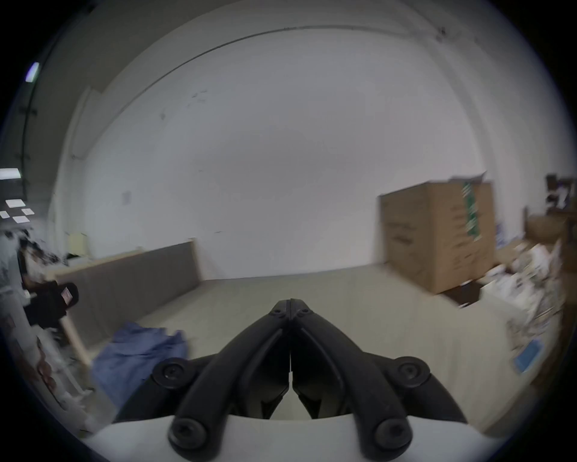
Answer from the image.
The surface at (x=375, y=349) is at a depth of 37.2 centimeters.
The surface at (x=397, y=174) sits 107.2 centimeters from the camera.
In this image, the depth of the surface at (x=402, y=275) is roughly 81.2 centimeters.
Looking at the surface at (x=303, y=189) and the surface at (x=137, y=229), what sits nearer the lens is the surface at (x=303, y=189).
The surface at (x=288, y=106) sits 113.5 centimeters from the camera.
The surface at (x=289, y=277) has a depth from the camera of 116.2 centimeters.
